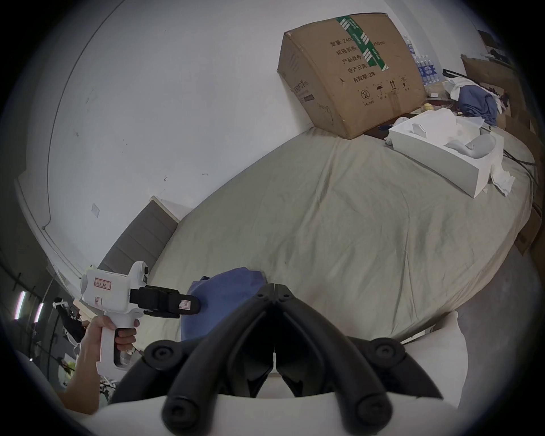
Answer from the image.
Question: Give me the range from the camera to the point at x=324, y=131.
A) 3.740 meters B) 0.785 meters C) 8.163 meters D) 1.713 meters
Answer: B) 0.785 meters

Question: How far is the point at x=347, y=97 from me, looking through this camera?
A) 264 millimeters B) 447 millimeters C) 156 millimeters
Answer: B) 447 millimeters

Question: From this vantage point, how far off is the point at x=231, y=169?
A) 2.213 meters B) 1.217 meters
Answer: B) 1.217 meters

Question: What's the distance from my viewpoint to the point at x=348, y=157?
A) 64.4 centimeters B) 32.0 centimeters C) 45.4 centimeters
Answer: C) 45.4 centimeters

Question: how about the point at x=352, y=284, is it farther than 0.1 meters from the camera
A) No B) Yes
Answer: B) Yes

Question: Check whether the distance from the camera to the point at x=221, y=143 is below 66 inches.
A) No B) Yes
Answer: B) Yes

